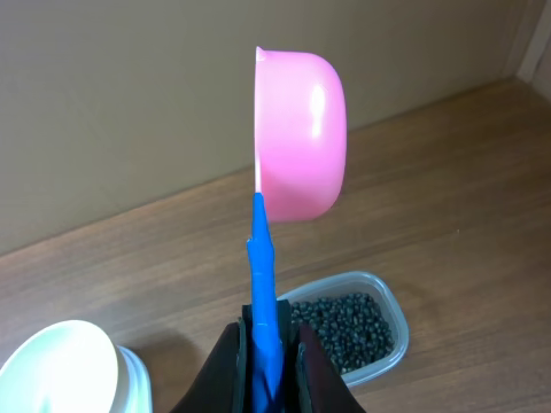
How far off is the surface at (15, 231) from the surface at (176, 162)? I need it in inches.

12.7 inches.

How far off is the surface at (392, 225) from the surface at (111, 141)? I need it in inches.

17.7 inches.

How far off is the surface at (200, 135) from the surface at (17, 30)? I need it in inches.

10.6 inches.

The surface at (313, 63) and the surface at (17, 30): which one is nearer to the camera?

The surface at (313, 63).

